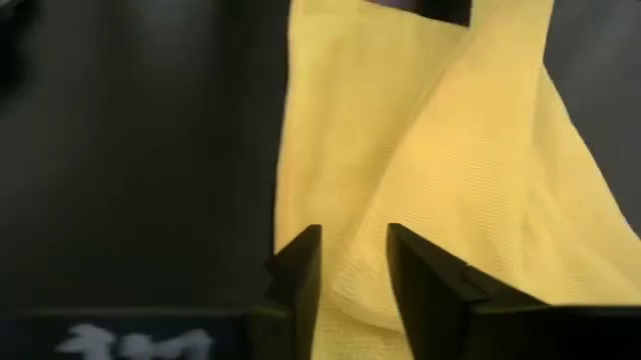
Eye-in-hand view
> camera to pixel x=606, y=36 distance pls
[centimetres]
It's roughly 35.0 centimetres from the lens.
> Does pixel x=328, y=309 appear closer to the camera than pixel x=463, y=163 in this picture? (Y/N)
Y.
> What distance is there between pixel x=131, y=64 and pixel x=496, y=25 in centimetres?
22.3 centimetres or so.
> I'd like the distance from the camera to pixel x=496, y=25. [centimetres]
Approximately 20.1 centimetres.
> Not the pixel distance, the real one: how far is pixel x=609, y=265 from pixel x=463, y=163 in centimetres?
Estimated: 9.9 centimetres.
